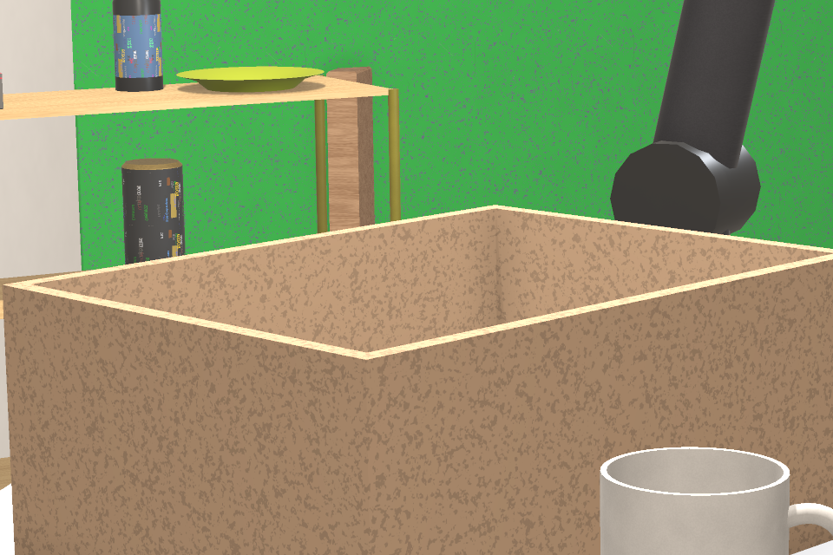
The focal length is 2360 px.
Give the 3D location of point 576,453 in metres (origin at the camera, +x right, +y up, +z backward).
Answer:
(0.083, -0.092, -1.229)

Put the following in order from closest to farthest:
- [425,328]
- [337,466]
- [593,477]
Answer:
1. [337,466]
2. [593,477]
3. [425,328]

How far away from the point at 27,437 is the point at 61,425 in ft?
0.116

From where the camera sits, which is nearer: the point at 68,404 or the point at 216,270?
the point at 68,404

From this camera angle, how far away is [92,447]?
1.285 m

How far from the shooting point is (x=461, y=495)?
46.12 inches

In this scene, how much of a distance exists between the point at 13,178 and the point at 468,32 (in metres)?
1.456

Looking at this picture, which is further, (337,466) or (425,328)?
(425,328)

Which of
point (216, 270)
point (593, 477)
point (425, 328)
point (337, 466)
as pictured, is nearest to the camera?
point (337, 466)

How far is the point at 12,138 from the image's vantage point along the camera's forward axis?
115.35 inches

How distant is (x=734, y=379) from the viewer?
4.318 ft

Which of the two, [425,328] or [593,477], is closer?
[593,477]

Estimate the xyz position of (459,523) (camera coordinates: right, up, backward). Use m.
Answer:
(0.021, -0.122, -1.173)

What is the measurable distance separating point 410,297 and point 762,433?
292 mm

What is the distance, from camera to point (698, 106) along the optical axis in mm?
1706

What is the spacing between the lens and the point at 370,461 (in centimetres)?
112.5

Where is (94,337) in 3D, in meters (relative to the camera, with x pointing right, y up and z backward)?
(-0.174, -0.032, -1.270)

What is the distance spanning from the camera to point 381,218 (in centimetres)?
420.5

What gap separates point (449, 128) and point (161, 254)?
5.705 feet

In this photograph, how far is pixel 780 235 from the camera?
4.600m

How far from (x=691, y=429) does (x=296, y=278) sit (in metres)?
0.296

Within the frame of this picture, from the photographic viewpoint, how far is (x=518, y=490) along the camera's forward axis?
120.1 centimetres

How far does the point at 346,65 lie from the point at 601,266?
2.643m
